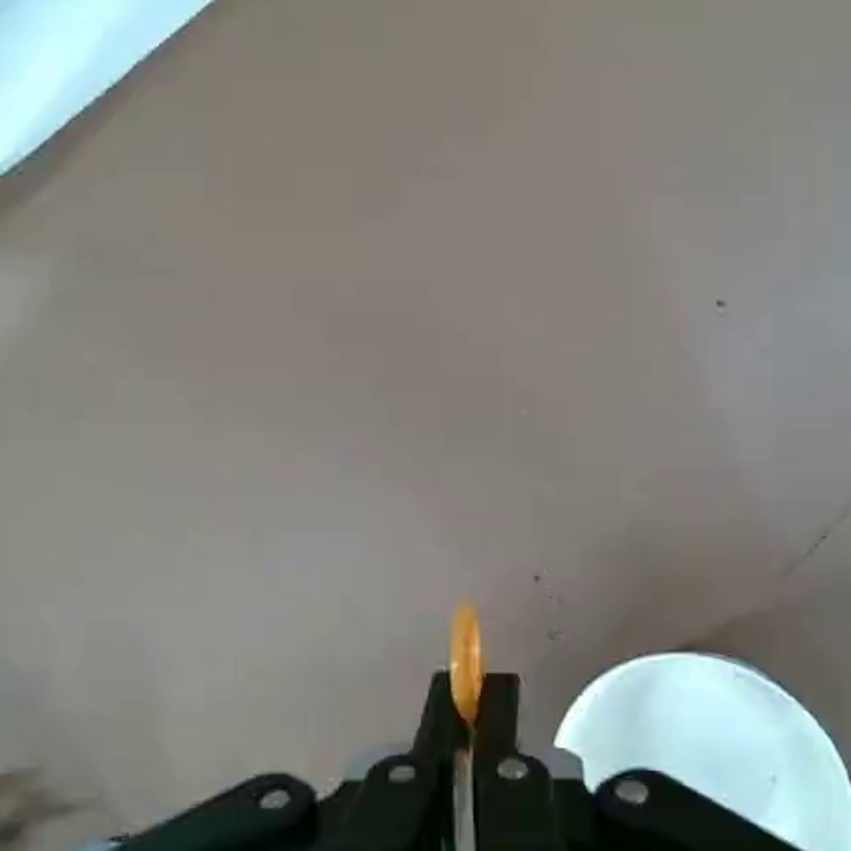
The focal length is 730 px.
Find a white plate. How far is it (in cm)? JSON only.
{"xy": [707, 721], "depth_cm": 31.6}
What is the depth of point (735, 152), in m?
0.323
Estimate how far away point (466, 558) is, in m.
0.370
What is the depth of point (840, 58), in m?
0.307
